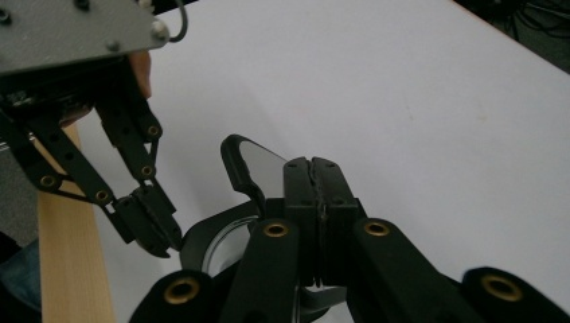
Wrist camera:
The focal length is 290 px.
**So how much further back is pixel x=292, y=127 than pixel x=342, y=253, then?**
22.9 cm.

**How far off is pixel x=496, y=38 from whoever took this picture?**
36.5 cm.

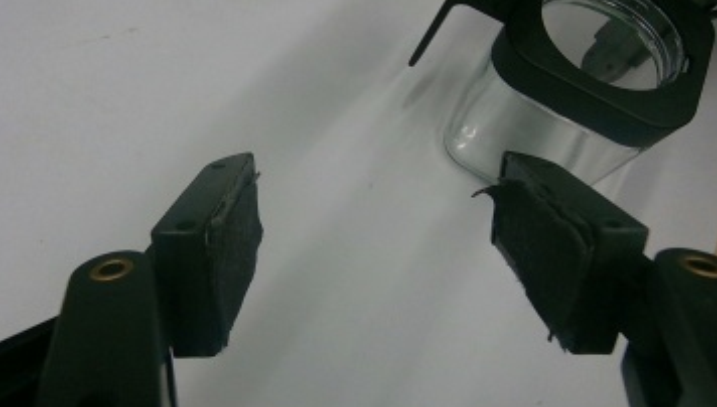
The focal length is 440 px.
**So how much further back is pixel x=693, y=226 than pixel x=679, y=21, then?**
6.6 cm.

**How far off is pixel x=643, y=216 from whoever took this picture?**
23.7 cm.

